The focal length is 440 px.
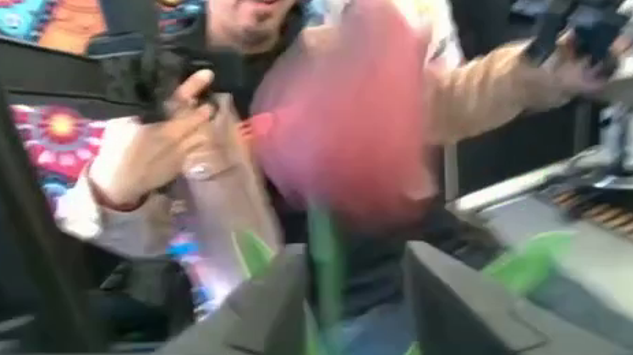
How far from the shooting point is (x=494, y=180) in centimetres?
247.5

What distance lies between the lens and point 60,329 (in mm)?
123

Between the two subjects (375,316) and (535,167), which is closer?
(375,316)

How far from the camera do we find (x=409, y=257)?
0.325 ft

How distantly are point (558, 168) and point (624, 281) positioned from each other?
3.054 feet

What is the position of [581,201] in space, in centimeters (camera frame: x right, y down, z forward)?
(134.7, 12.2, 225.7)

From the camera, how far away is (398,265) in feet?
2.299

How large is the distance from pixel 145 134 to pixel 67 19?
1.228m

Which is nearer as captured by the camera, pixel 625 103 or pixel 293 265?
pixel 293 265

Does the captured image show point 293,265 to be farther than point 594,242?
No

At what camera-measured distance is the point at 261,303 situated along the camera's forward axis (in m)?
0.072

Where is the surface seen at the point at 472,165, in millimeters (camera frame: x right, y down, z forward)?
(838, -62, 2396)

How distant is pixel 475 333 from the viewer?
67 millimetres

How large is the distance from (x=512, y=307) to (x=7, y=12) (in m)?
1.564

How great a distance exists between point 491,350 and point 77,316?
12.0cm

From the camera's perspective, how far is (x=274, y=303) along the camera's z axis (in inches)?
2.84

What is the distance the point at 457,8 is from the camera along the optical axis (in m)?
1.997

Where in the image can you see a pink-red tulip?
(347,111)
